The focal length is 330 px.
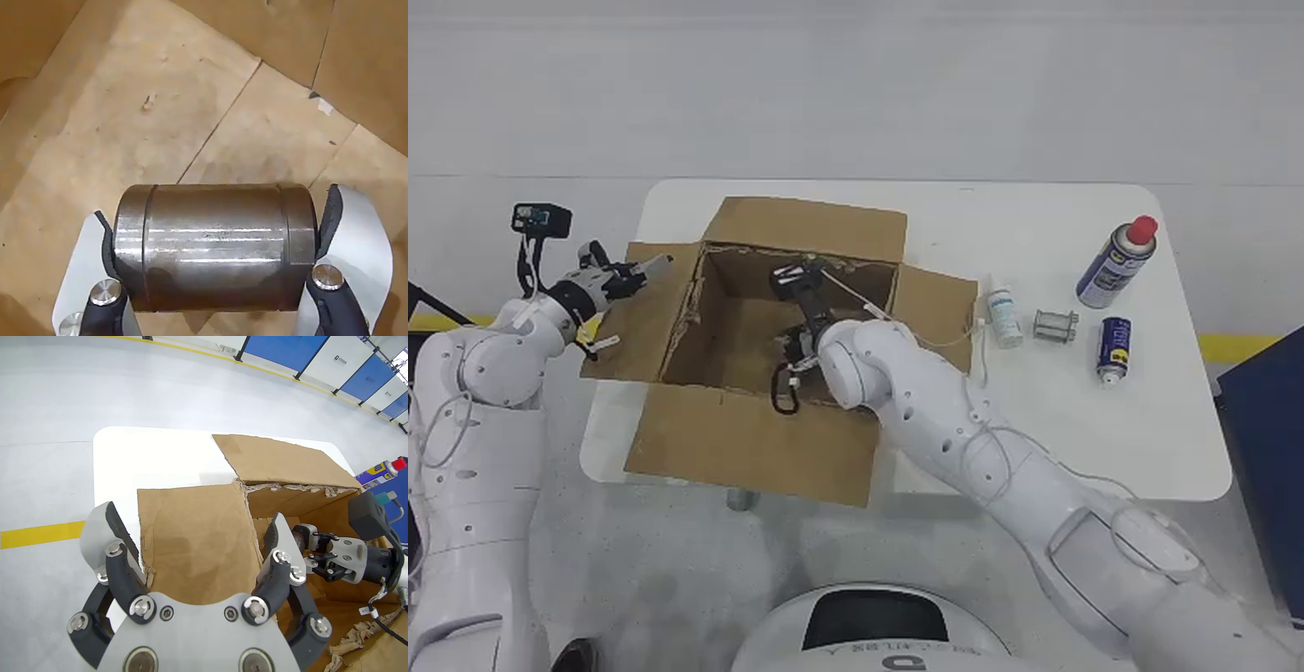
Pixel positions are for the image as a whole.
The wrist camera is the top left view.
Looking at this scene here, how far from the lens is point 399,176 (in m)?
0.16

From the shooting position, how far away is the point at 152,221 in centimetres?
10.9

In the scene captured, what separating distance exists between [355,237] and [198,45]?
148mm

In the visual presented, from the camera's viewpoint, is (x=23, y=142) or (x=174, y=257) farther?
(x=23, y=142)

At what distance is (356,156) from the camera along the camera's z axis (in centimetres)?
16.8

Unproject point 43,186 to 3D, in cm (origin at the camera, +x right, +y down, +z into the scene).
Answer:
(-10.1, 1.3, 21.5)

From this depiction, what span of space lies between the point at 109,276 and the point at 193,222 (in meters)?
0.03

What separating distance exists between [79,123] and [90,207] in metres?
0.05

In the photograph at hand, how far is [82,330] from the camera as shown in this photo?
3.09 inches

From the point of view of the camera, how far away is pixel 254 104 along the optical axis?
0.18 meters

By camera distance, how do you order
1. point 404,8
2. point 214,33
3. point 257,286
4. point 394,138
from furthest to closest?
point 214,33 → point 394,138 → point 257,286 → point 404,8

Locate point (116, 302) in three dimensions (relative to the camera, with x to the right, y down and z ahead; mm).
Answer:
(-24, 35, 85)

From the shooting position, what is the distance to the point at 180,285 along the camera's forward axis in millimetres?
105

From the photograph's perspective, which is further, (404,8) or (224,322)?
(224,322)

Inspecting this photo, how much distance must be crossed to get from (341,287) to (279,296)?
0.03 meters

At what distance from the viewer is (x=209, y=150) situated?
0.19 metres

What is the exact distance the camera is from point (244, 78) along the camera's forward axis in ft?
0.61
